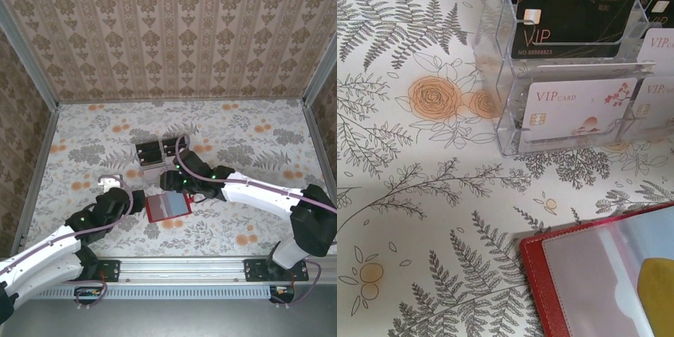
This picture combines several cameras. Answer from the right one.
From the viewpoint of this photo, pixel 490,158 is 224mm away.
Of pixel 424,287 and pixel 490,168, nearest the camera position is pixel 424,287.
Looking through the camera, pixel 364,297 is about 168mm away.
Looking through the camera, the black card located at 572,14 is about 200mm away.
